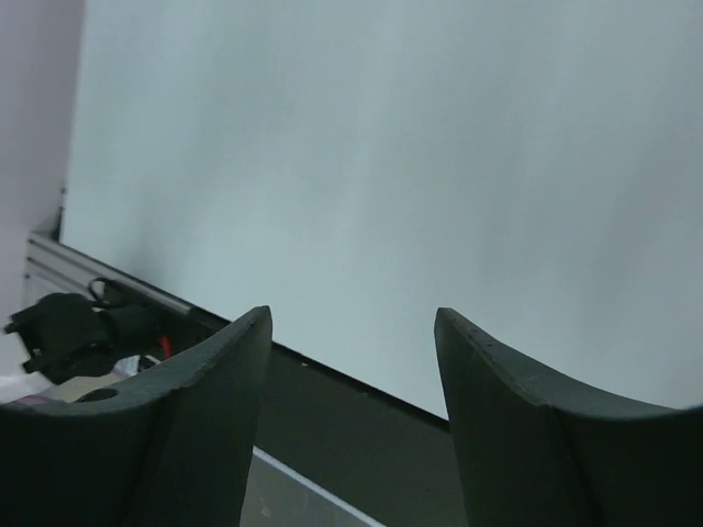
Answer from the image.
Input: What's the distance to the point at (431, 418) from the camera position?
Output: The depth is 39.7 cm.
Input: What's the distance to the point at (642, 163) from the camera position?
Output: The depth is 31.0 cm.
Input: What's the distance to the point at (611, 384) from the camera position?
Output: The depth is 32.9 cm.
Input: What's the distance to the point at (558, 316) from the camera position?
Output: The depth is 34.3 cm.
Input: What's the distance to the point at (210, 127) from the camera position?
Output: The depth is 49.3 cm.
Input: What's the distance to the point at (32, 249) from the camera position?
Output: The depth is 67.7 cm.
